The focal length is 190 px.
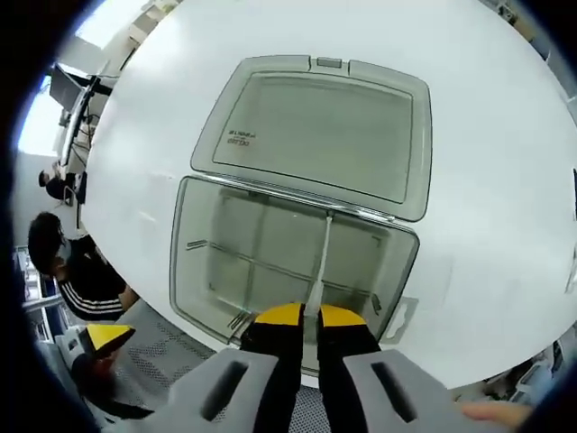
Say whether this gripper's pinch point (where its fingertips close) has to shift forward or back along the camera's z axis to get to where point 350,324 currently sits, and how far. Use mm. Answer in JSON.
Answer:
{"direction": "back", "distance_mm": 49}

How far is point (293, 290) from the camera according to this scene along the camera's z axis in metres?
0.151

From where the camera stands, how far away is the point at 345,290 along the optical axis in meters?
0.143

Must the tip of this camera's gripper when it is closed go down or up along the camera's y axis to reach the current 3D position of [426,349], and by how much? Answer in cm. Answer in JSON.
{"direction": "down", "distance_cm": 8.0}

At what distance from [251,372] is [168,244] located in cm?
19.0

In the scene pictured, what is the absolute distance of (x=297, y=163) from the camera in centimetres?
12.0

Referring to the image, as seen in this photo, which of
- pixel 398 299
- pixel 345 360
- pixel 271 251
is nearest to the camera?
pixel 345 360

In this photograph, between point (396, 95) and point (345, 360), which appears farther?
point (396, 95)

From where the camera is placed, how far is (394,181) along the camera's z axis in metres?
0.108

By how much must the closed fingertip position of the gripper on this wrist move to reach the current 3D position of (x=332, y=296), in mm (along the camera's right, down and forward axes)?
(13, 8, 18)

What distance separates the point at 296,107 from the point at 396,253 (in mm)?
135

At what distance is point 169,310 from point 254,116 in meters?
0.248

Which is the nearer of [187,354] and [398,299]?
[398,299]

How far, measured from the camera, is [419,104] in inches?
3.95

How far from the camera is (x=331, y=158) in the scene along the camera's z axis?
0.388ft

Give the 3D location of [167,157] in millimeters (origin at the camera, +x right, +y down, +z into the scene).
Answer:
(-161, -73, 175)

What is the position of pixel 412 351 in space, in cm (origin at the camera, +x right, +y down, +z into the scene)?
(11.0, 13.3, 13.3)

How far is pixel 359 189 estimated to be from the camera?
0.374 feet

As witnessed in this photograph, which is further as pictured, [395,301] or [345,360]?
[395,301]

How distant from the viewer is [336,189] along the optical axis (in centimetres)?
11.5

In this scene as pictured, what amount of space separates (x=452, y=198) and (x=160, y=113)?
1.169ft

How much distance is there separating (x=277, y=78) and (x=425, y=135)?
12.4 centimetres

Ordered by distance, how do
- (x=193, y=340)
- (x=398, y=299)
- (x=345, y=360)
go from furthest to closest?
(x=193, y=340)
(x=398, y=299)
(x=345, y=360)

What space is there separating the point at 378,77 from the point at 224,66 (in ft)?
0.588

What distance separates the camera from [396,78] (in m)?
0.105

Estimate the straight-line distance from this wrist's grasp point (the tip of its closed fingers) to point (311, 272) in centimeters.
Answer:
2.4

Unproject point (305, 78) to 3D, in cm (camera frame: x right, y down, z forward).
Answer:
(0.2, -11.6, 12.5)
